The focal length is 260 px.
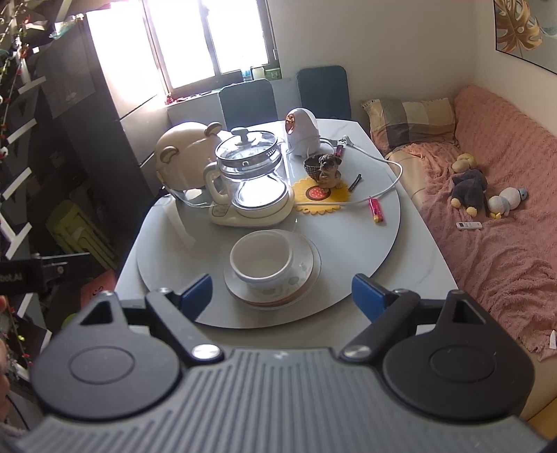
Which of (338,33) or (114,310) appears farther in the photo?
(338,33)

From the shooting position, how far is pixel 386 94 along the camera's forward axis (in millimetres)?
1646

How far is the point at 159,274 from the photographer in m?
0.599

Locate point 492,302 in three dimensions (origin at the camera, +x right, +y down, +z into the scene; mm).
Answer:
(782, 324, 682)

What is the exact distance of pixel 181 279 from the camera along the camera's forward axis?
0.577 metres

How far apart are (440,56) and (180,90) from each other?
2032 mm

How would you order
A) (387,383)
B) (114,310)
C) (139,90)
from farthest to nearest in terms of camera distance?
(139,90)
(114,310)
(387,383)

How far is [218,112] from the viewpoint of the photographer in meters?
1.752

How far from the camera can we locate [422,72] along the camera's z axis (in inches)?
58.48

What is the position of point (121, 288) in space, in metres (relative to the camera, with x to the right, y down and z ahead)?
(-0.452, 0.205, 0.606)

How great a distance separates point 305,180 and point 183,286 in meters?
0.462

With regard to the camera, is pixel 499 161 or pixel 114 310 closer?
pixel 114 310

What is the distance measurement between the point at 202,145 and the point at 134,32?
1465mm

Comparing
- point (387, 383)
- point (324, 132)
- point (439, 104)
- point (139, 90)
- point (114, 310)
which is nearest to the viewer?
point (387, 383)

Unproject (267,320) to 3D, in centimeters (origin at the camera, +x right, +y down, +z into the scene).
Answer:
(-2.8, 20.0, 46.3)

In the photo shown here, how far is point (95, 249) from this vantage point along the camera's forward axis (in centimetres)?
146.2

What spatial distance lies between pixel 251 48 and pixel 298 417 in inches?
79.90

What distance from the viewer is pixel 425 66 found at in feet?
4.767

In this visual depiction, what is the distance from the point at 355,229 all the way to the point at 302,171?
0.313m

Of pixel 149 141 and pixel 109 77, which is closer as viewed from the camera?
pixel 109 77

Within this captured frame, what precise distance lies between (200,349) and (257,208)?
56.9 centimetres

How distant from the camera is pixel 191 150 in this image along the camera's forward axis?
681 mm

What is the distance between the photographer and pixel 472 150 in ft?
4.436
